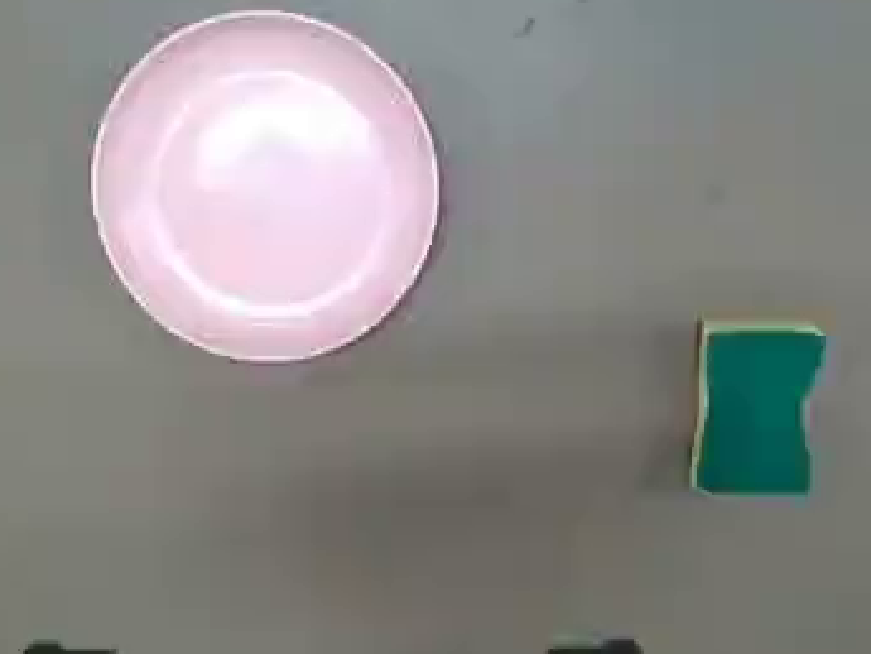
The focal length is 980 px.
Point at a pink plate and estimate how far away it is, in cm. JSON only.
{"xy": [266, 155], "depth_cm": 57.3}
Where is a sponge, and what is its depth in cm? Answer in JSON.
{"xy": [758, 364], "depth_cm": 56.8}
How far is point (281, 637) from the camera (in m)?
0.64
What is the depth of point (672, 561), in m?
0.62
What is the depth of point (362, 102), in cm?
56.3
